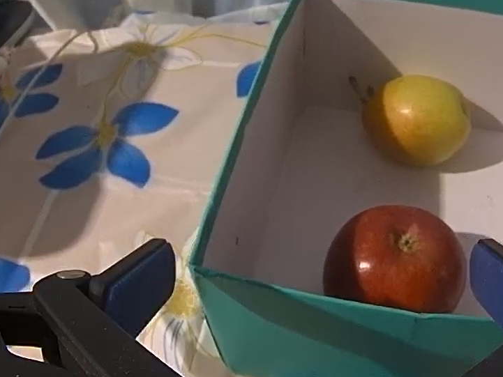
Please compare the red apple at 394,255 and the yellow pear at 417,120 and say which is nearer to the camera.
red apple
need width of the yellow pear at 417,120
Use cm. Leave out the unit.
6.7
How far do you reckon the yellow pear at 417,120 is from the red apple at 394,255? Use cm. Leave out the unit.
10.2
